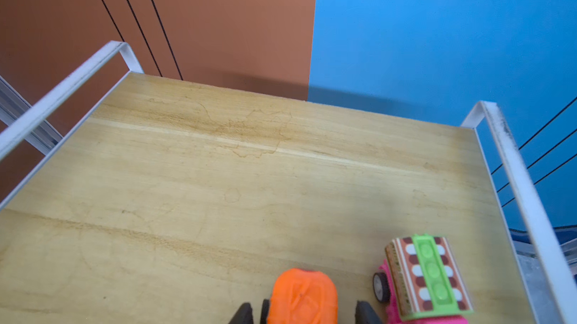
which way from the gripper is the pink truck at column 429, row 302 in the image, left or right? Answer: right
As the camera sees it, how much left or right, up or down, and forward or back does the pink truck at column 429, row 302 need to travel to get to the orange-and-green truck at column 301, row 317? Answer: left 48 millimeters, down 1 millimeter, back 9 millimeters
